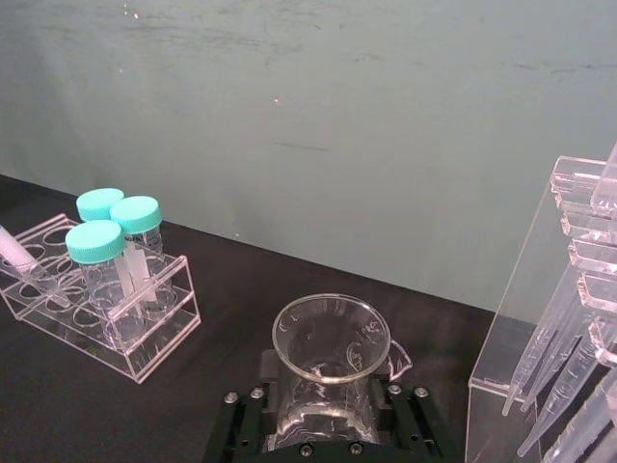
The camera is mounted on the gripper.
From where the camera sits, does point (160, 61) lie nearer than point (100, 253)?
No.

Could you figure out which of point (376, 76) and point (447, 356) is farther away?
point (376, 76)

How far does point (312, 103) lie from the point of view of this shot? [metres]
0.707

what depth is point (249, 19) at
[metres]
0.672

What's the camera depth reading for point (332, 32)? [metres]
0.625

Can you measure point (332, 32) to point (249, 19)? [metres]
0.160

